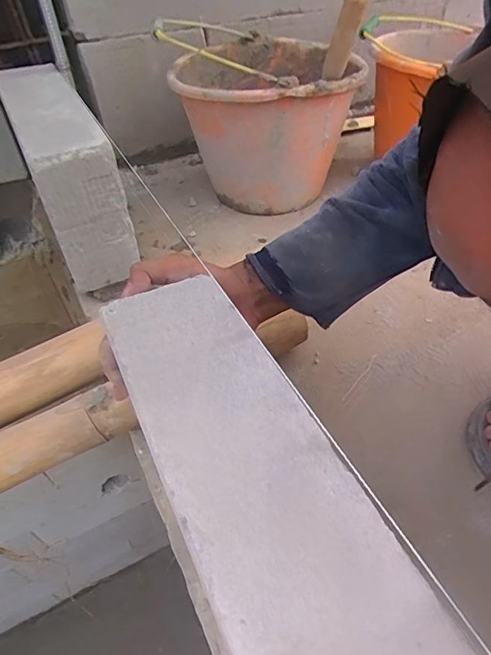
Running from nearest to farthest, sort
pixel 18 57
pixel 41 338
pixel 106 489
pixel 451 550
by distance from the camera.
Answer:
pixel 451 550 < pixel 18 57 < pixel 41 338 < pixel 106 489

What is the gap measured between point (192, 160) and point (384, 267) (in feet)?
2.218

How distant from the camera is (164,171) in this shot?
3.185 feet

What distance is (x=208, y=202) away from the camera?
0.867 metres

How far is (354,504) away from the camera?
0.782 feet

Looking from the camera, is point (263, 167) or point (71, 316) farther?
point (71, 316)

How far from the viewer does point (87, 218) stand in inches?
23.45

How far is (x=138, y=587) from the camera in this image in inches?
83.34

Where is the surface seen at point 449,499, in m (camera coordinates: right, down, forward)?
(0.208, 0.175, 0.438)

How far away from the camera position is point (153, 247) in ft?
2.550

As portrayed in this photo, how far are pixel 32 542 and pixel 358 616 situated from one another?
5.933 feet

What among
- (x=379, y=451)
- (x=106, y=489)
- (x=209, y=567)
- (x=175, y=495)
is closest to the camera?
(x=209, y=567)

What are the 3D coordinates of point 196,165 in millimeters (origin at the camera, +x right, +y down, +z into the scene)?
(-104, -346, 979)

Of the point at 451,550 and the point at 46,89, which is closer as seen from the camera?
the point at 451,550

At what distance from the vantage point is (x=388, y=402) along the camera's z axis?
20.88 inches

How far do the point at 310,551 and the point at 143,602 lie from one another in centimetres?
226.8

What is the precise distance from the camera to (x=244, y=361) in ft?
1.037

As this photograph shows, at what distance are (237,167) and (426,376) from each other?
17.78 inches

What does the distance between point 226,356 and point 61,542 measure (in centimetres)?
180.1

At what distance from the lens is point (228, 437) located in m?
0.274

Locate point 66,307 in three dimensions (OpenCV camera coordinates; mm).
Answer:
(-426, -45, 1076)

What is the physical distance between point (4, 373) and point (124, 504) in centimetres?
149.6

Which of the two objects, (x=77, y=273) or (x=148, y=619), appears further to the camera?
(x=148, y=619)
